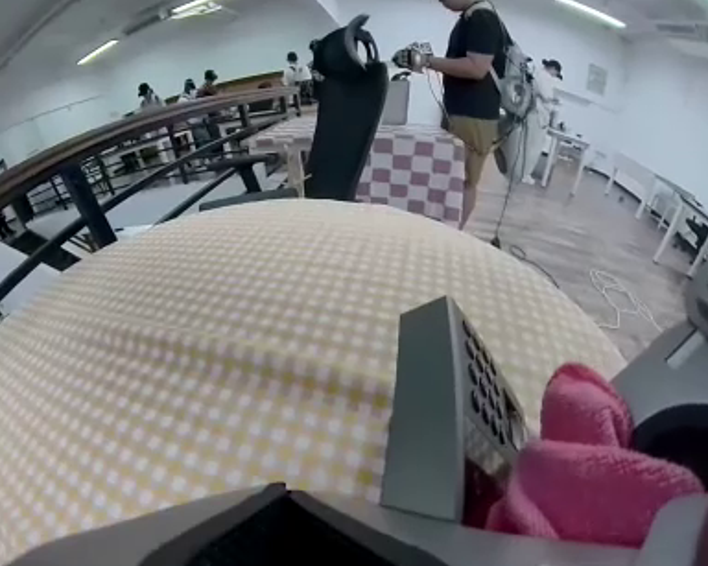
**Question:** Between pixel (198, 439) and the black chair located at (343, 109), how much farther out is the latter?
A: 0.340 m
B: 0.708 m
**Answer:** B: 0.708 m

**Question:** Is pixel (351, 489) further away from the camera than pixel (330, 275)?
A: No
B: Yes
**Answer:** A: No

**Question:** Determine whether pixel (340, 264) is positioned farther from the camera than pixel (342, 393).
A: Yes
B: No
**Answer:** A: Yes

**Question:** how about pixel (224, 463), is it farther than 0.27 m from the camera
A: Yes
B: No
**Answer:** B: No

